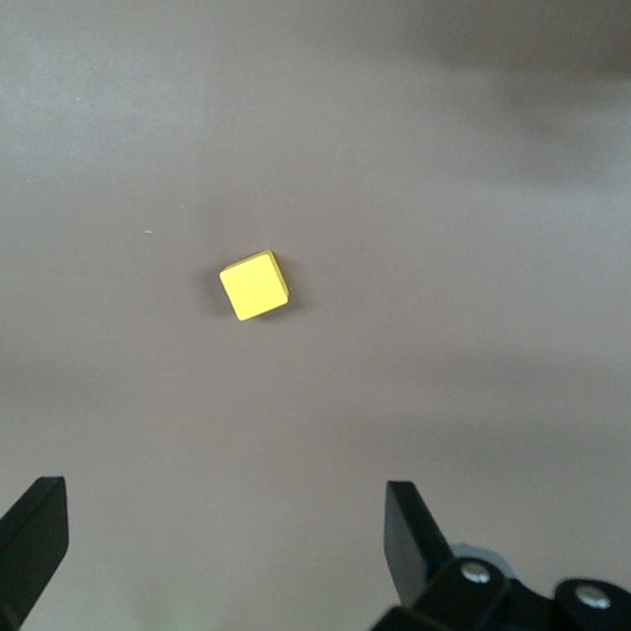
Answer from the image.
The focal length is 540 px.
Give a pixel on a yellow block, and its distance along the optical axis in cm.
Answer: 254,285, 49.8 cm
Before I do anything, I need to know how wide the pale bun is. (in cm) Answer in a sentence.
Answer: There isn't a pale bun in this view.
